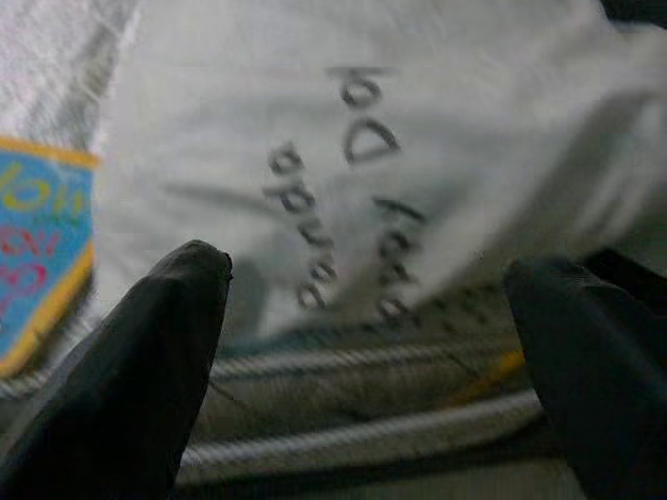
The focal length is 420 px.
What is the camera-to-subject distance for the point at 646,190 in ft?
0.605

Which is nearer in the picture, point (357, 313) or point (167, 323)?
point (167, 323)

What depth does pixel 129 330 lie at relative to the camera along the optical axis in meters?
0.062

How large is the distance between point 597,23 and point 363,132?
0.442 ft

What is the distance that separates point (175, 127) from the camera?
21.7 cm

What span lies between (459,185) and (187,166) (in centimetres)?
13.2

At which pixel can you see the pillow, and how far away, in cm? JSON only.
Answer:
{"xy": [354, 168], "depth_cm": 19.0}

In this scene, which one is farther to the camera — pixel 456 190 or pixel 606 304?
pixel 456 190

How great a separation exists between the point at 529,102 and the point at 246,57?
137mm

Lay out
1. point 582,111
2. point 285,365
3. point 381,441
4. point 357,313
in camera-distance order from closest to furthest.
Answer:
1. point 582,111
2. point 357,313
3. point 285,365
4. point 381,441

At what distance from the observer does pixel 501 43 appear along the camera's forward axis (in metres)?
0.200

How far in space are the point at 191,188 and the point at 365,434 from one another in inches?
8.02

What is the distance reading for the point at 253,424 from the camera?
27.4 centimetres

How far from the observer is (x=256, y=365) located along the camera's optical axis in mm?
256

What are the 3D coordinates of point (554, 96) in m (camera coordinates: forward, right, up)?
(0.176, 0.090, 0.063)

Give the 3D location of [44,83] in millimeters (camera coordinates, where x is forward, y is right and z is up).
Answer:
(435, -302, 168)

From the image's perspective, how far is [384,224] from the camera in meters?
0.195

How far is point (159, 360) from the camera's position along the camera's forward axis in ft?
0.215
